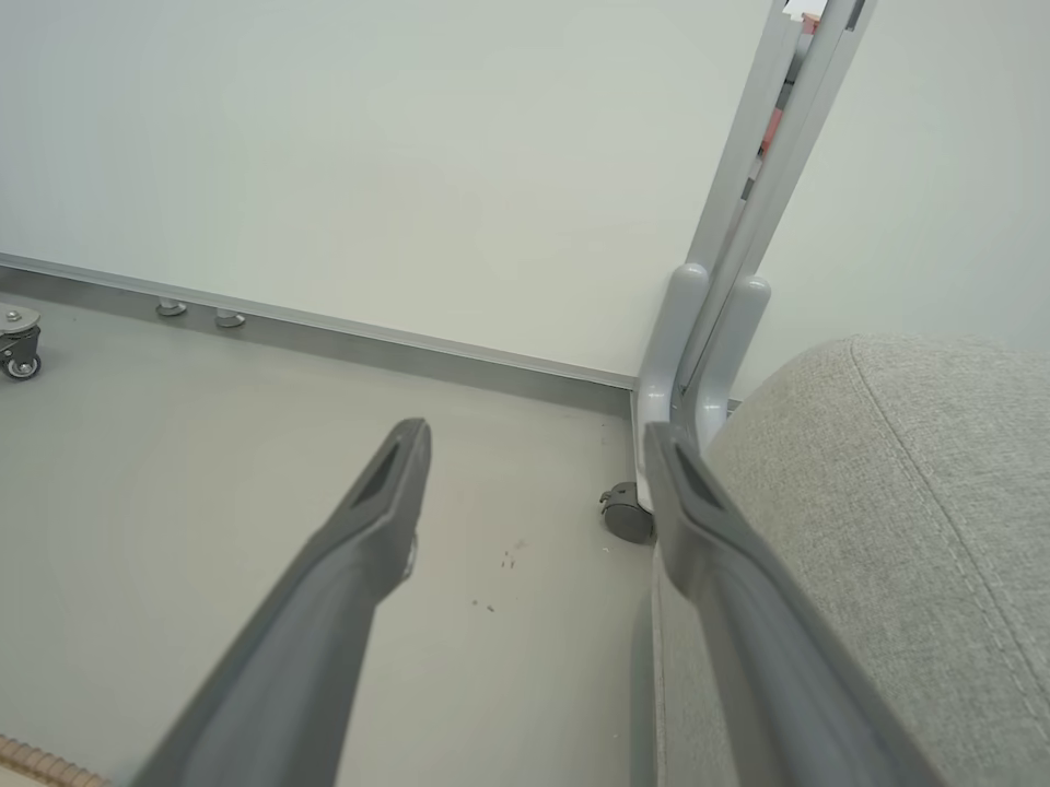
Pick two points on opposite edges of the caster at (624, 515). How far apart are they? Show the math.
Physical size ≈ 6.5 cm
Endpoints: (611, 488), (640, 544)
Apparent size = √((640 - 611)² + (544 - 488)²) = 63 px
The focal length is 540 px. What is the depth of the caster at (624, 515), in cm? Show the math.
Distance = focal length × physical size / apparent size = 540 × 6.5 / 63 = 55.7 cm
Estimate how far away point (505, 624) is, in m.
0.469
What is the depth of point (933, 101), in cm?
44.8
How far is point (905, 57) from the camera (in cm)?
43.4
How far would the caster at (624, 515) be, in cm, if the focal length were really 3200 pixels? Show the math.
Distance = focal length × physical size / apparent size = 3200 × 6.5 / 63 = 330.2 cm
